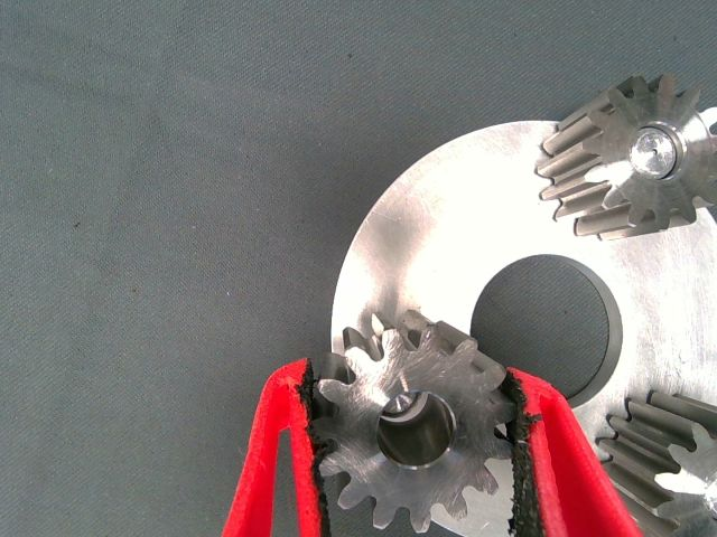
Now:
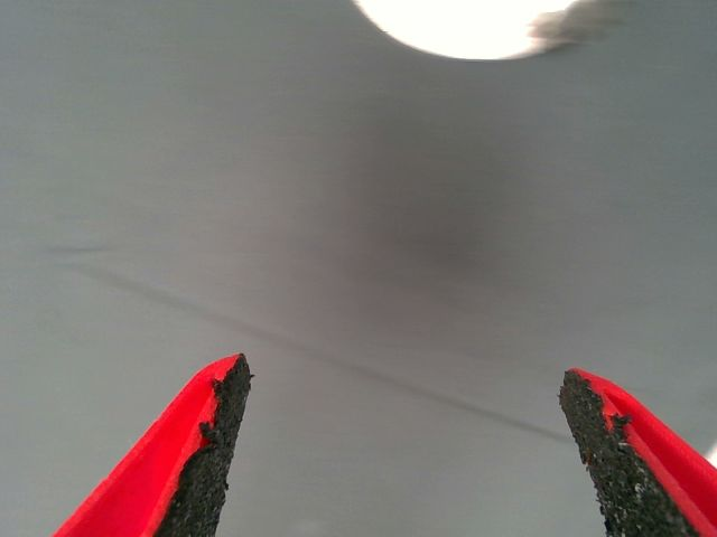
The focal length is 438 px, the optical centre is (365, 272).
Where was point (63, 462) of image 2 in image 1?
out of view
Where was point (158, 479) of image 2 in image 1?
on the gripper
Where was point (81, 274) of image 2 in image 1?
out of view
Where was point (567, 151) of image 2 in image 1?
out of view
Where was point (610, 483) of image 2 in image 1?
on the gripper
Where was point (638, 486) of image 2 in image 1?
on the gripper
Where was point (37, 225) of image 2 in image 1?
out of view
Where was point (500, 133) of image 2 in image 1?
out of view
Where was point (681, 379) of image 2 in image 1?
out of view
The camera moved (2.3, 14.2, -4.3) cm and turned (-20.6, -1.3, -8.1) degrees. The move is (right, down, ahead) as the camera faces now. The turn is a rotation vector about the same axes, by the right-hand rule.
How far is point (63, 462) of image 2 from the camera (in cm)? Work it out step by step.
Same point in image 1: out of view, so can't triangulate
Depth ~ 27.4 cm
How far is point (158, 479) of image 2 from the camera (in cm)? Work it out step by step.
Same point in image 1: it moves with the camera, so can't triangulate
Depth ~ 6.3 cm
